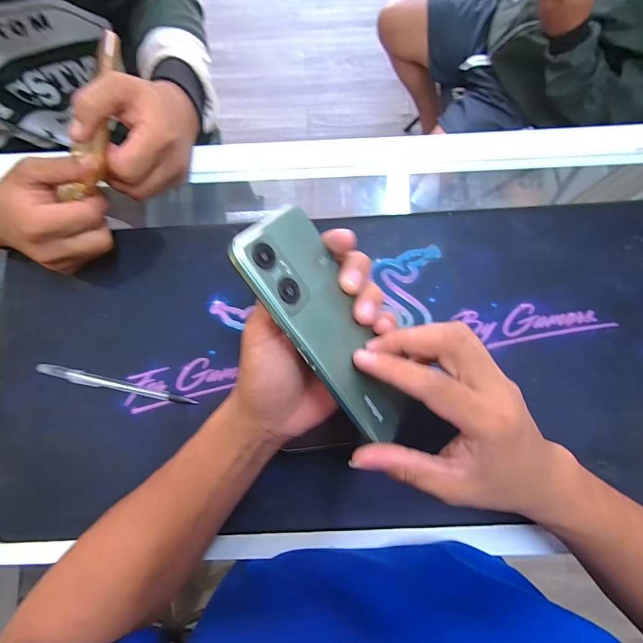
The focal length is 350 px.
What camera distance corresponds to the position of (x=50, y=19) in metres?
0.384

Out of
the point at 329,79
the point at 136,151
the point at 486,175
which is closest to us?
the point at 136,151

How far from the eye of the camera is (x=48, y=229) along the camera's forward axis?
0.280m

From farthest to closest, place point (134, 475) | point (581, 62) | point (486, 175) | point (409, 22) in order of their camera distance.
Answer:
1. point (409, 22)
2. point (581, 62)
3. point (486, 175)
4. point (134, 475)

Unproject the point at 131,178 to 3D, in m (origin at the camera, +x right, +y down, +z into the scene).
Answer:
(-0.161, -0.121, 0.295)

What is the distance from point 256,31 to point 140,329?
1771 mm

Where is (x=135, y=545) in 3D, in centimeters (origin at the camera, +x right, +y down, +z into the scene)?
(-13.0, 15.7, 24.5)

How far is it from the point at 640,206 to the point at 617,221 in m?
0.027

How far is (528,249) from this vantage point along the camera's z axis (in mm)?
341

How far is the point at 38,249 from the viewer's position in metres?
0.289

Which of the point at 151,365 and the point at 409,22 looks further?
the point at 409,22

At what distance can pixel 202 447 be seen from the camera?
256mm

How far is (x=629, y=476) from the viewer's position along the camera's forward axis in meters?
0.311

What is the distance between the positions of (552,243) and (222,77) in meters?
1.598

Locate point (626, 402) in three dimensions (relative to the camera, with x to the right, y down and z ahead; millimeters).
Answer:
(283, 75, 324)

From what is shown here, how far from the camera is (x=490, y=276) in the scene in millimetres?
344

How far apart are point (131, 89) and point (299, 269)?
0.747 feet

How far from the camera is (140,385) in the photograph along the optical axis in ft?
1.102

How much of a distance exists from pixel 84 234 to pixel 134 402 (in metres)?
0.158

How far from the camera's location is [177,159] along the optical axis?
0.321 m

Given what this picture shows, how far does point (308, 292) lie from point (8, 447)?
0.334m

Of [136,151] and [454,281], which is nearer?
[136,151]
